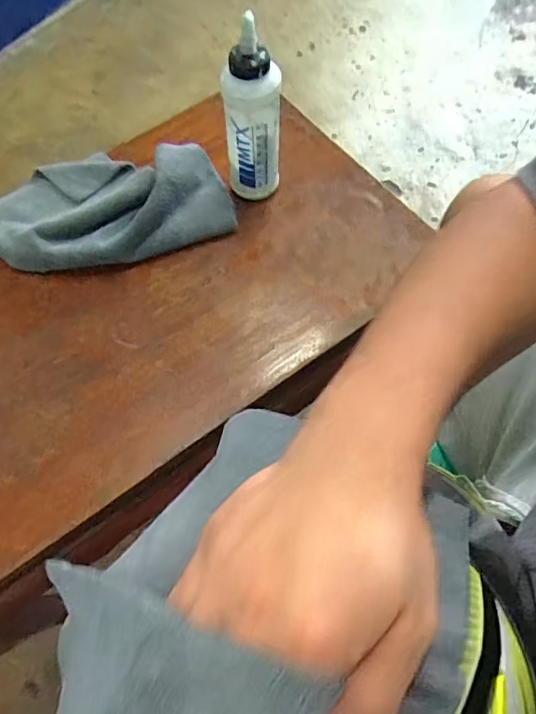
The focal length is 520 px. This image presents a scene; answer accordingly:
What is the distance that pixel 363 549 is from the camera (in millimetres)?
201

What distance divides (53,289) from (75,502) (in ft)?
0.813

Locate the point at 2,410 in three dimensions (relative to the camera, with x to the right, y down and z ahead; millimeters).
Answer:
(-278, 56, 527)

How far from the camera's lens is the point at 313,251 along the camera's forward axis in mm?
608

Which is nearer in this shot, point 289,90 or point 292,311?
point 292,311

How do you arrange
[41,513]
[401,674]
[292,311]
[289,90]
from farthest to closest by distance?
[289,90]
[292,311]
[41,513]
[401,674]

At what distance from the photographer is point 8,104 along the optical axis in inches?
54.23

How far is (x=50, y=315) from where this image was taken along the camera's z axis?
0.578m

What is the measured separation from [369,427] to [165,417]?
0.331m

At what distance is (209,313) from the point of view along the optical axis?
57.3 centimetres

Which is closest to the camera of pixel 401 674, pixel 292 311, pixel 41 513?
pixel 401 674

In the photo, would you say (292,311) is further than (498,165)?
No

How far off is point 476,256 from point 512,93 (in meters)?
1.404

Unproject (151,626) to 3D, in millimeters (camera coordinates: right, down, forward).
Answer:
(-51, 118, 220)

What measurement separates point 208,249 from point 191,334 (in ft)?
0.351

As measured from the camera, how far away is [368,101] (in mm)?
1362

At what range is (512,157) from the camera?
133.3 cm

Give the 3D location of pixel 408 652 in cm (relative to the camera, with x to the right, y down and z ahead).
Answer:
(5.2, 10.9, 19.0)

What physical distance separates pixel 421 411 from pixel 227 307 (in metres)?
0.361

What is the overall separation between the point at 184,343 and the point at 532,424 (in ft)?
1.160

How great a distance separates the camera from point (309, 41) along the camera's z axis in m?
1.445

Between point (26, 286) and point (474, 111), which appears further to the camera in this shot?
point (474, 111)

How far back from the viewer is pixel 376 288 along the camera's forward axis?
0.587 metres
